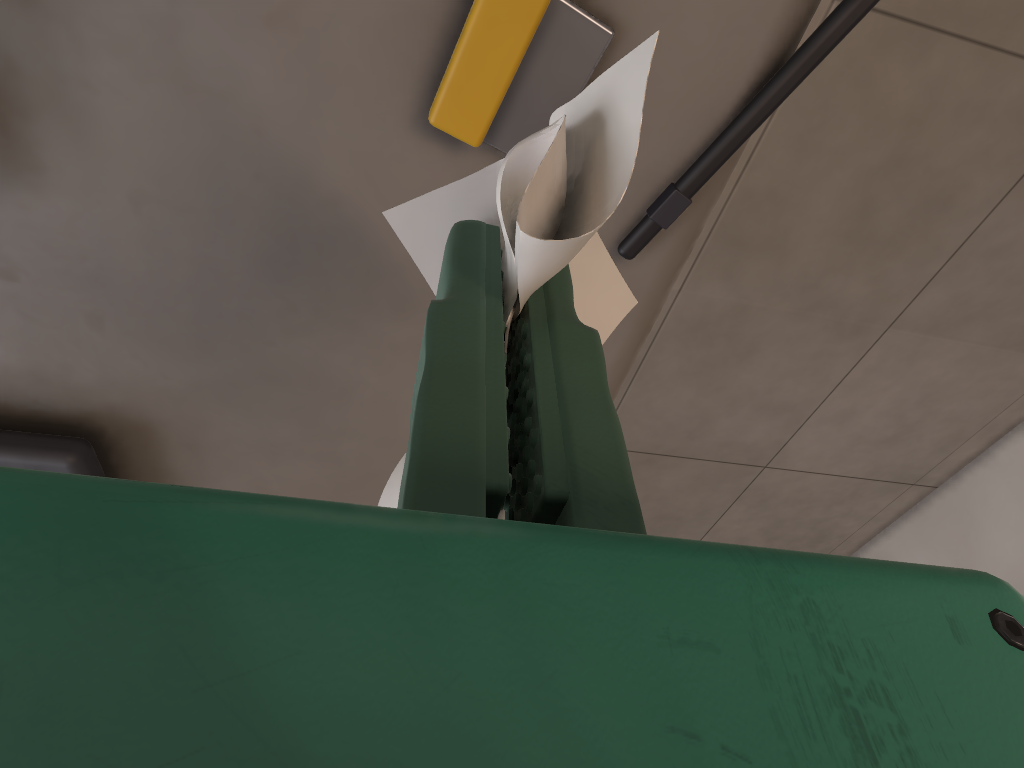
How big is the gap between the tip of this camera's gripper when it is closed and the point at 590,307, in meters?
0.032

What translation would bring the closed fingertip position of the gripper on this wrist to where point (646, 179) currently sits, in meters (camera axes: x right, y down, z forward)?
(0.067, -0.058, 0.119)

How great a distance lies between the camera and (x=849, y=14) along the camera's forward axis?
0.689 feet

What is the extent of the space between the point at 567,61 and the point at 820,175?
1034mm

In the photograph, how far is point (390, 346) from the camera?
0.322 meters

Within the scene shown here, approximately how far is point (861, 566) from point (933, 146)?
1296mm

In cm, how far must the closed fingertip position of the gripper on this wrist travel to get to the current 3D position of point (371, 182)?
14.0

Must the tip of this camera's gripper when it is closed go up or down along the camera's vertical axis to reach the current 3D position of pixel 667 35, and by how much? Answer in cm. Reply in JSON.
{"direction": "up", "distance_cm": 10.0}

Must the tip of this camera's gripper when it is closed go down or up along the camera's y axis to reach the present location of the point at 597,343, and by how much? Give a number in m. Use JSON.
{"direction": "down", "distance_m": 0.032}

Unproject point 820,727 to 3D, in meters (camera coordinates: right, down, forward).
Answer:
(0.025, 0.028, 0.044)

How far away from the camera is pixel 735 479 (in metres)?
1.717

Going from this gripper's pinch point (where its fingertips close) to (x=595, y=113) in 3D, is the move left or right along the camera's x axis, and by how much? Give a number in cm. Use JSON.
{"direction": "right", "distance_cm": 1.7}

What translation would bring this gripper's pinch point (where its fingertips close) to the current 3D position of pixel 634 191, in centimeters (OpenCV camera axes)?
(6.3, -5.3, 12.3)

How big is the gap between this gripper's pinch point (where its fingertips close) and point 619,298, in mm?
39

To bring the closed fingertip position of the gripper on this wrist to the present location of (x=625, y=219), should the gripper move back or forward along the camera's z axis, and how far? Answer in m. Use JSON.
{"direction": "forward", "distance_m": 0.132}

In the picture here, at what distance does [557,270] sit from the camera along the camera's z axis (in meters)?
0.086

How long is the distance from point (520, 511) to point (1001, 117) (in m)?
1.356

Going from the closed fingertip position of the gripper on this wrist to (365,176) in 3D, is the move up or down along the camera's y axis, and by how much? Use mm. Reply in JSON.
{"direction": "up", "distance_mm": 56}

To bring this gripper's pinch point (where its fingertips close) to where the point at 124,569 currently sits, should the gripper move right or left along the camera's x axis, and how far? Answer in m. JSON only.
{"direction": "left", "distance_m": 0.025}

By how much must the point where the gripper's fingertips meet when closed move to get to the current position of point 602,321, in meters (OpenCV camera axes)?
(0.029, 0.022, 0.013)
